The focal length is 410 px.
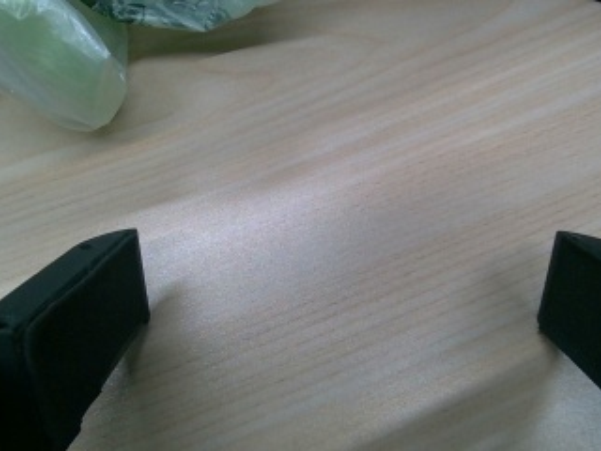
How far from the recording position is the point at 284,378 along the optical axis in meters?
0.09

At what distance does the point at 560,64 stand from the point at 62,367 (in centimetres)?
15.9

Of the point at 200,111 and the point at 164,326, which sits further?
the point at 200,111

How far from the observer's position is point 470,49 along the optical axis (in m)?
0.14

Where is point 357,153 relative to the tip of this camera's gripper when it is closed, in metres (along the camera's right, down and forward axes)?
(0.005, -0.027, 0.006)

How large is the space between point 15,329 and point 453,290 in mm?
90

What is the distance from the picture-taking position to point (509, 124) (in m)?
0.12

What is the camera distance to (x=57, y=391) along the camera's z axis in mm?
61

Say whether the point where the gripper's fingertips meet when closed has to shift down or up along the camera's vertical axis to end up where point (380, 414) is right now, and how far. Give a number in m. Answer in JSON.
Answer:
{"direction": "down", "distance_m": 0.036}

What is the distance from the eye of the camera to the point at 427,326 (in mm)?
98

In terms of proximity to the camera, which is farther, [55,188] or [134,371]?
[55,188]

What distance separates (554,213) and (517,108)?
0.04 metres

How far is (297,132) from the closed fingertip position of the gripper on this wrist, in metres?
0.04

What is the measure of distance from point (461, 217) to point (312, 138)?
48 millimetres

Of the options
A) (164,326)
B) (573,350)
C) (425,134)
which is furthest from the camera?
(425,134)

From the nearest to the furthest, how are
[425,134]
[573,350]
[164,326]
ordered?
[573,350], [164,326], [425,134]

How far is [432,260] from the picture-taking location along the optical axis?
4.12 inches

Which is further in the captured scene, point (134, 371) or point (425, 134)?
point (425, 134)

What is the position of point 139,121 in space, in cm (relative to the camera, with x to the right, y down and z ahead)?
(-4.9, -3.2, 12.4)

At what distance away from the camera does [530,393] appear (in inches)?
3.60

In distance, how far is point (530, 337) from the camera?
0.317 ft

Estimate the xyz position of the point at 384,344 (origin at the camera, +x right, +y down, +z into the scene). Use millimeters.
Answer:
(20, 28, 97)

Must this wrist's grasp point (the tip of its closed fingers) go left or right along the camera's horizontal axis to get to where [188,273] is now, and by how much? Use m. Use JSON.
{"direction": "left", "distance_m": 0.040}

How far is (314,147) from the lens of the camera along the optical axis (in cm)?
11.9

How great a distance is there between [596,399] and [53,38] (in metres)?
0.15

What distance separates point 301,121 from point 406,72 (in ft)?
0.13

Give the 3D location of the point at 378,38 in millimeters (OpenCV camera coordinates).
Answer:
(27, -64, 137)
